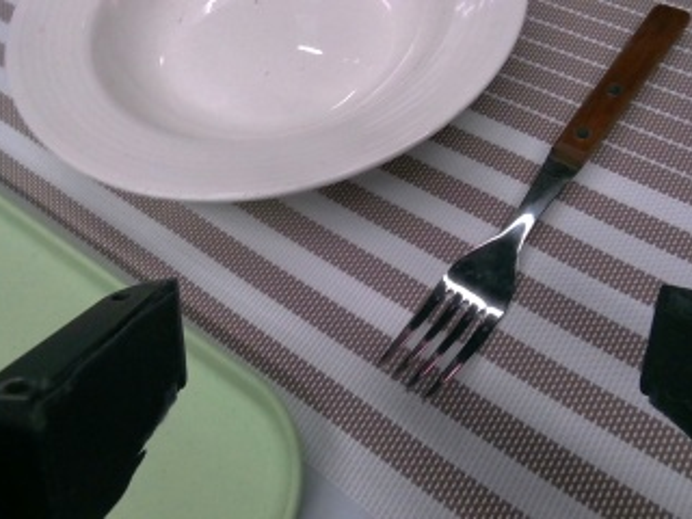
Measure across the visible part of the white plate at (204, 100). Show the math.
True size ≈ 16.5 cm
Edges: (16, 100), (470, 100)
Apparent size = 470 − 16 = 454 px
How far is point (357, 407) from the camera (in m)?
0.151
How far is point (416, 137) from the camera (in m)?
0.150
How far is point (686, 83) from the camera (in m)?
0.194
